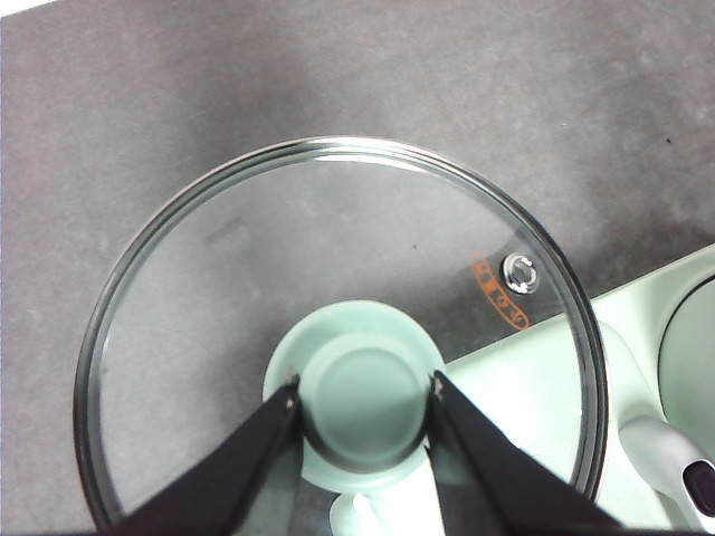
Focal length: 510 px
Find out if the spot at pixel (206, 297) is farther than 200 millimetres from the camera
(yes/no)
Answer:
Yes.
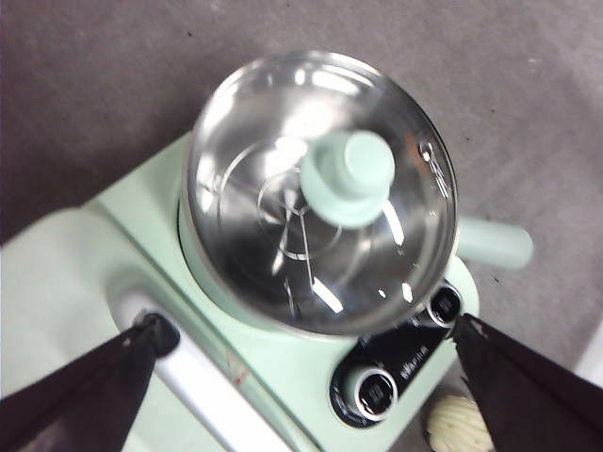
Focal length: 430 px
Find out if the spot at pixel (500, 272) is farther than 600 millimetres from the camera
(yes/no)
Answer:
No.
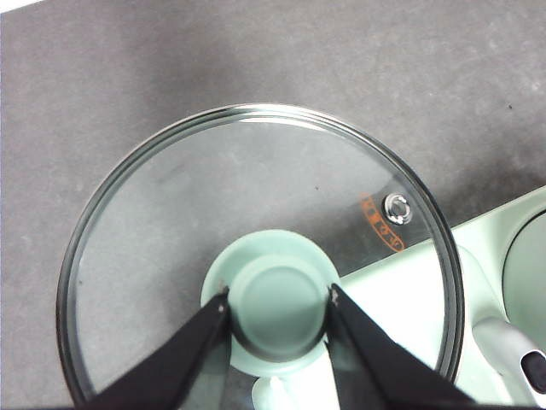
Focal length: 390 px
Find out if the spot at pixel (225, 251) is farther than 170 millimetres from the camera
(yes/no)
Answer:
No.
